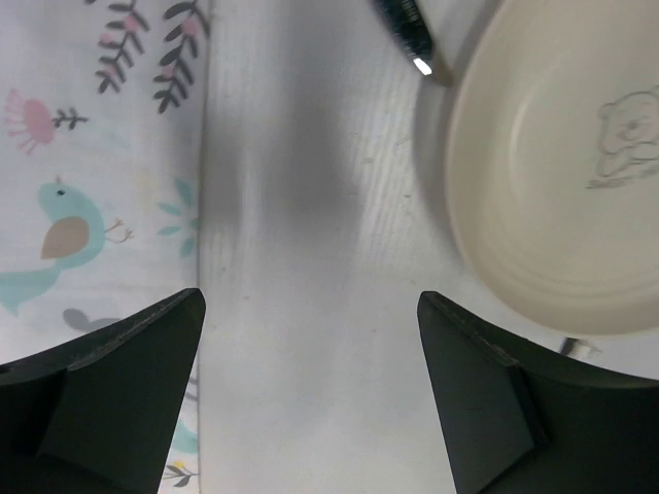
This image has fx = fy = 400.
Operator: gripper needs to avoid the plate at [552, 149] — move left or right?
Robot: left
Operator: Which side of the image would the cloth at [104, 76] move toward on its way to the plate at [552, 149], the left or the right?
Robot: right
